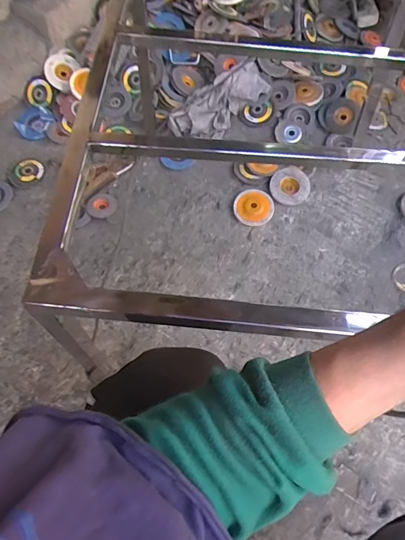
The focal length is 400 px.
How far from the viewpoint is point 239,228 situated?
96.0 cm

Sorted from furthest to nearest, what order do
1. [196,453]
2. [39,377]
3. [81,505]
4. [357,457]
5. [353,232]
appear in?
1. [353,232]
2. [39,377]
3. [357,457]
4. [196,453]
5. [81,505]

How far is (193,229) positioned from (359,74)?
0.687 m

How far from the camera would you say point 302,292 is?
89.3 cm

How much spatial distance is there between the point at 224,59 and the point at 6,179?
0.663m

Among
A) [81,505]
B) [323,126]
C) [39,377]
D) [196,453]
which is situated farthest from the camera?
[323,126]

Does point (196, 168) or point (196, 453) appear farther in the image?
point (196, 168)

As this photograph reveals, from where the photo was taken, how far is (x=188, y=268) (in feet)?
3.030

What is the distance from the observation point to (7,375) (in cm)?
82.9

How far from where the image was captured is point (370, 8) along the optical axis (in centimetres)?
120.4

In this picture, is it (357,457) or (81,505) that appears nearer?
(81,505)

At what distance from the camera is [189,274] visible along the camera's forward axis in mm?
916

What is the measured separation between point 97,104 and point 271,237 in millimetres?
557

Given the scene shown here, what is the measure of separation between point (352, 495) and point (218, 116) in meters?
0.906

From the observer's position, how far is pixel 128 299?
1.322 ft

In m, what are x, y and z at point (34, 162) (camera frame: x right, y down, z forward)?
(-0.436, -0.277, 1.034)

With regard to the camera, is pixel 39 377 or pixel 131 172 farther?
pixel 131 172

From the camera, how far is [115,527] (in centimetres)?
21.5

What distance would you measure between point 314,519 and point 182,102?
101.6 centimetres

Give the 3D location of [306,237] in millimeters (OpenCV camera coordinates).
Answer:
(247, -78, 948)

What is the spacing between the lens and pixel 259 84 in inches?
41.25

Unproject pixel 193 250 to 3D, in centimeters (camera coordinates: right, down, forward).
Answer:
(-2.2, -4.7, 94.1)

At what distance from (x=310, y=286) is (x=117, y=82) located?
2.481 ft
